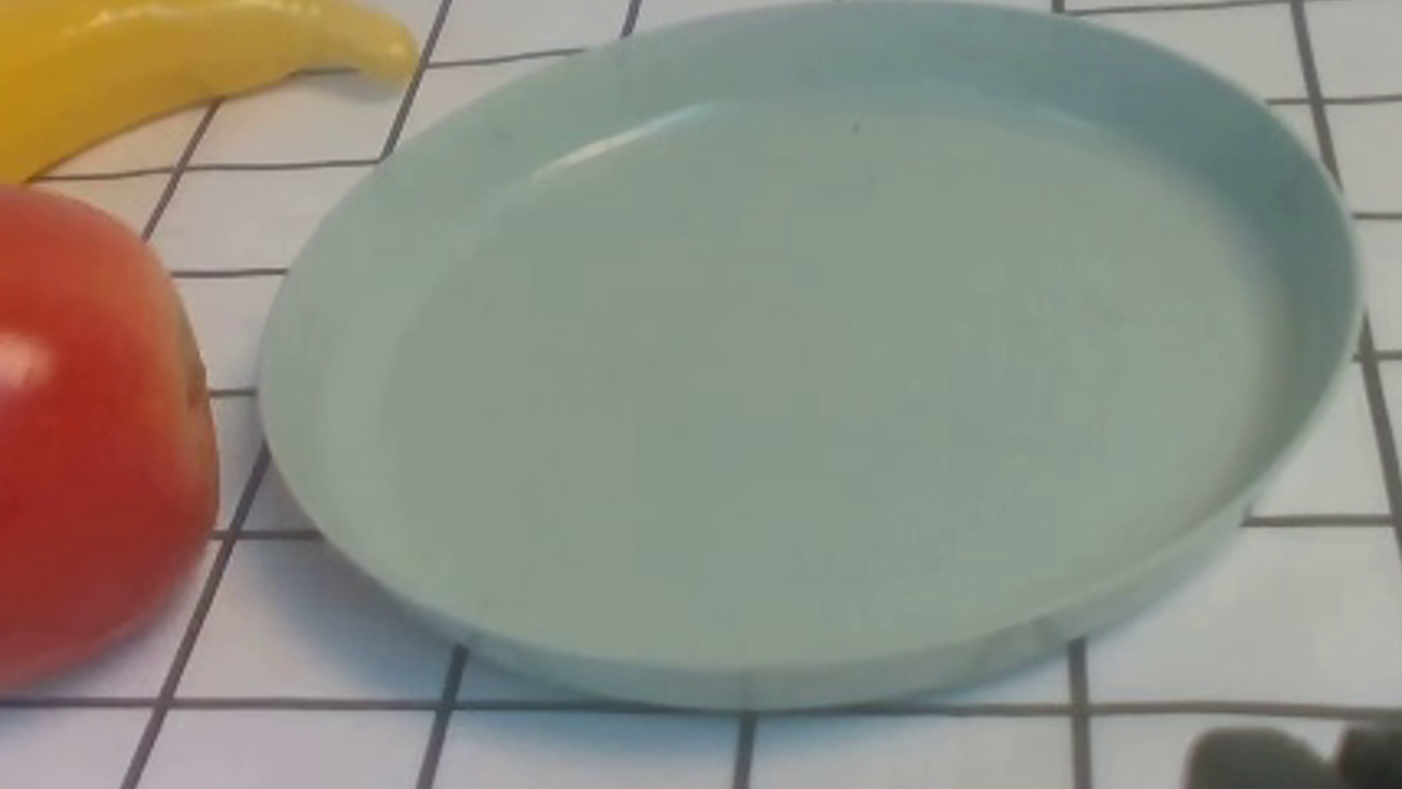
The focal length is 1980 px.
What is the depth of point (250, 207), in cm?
45.1
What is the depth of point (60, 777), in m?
0.324
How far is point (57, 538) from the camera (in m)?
0.311
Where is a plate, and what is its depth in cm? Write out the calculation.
Position in the image: (820, 355)
Opposite edges: (262, 417), (1356, 295)
Apparent size = √((1356 − 262)² + (417 − 295)²) = 1101 px
Actual size ≈ 18.9 cm
Distance = focal length × actual size ÷ apparent size = 1980 × 18.9 ÷ 1101 = 34.0 cm
